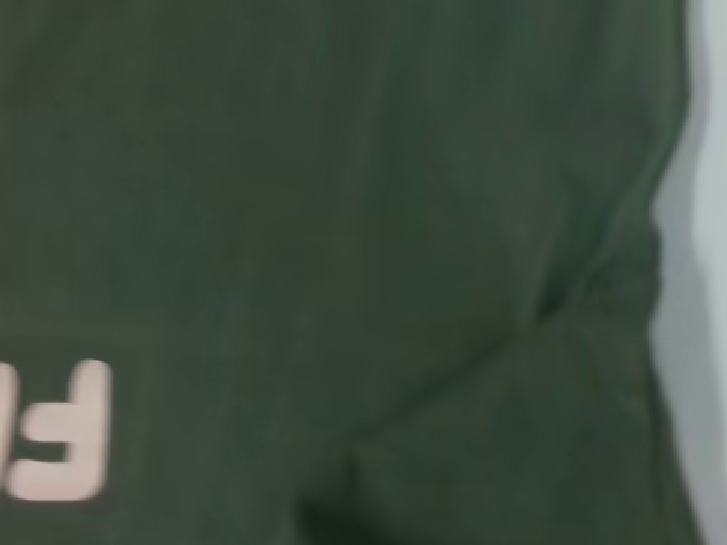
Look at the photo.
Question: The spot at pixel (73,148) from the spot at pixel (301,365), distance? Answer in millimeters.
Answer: 120 millimeters

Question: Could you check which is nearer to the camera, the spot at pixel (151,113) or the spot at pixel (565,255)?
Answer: the spot at pixel (565,255)

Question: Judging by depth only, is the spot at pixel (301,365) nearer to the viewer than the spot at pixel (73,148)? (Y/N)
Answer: Y

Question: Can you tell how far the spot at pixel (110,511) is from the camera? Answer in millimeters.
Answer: 301 millimeters

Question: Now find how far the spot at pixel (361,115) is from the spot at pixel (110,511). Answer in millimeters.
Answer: 153 millimeters

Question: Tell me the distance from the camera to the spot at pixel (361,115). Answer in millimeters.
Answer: 304 millimeters

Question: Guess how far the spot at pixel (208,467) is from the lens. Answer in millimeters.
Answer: 294 millimeters

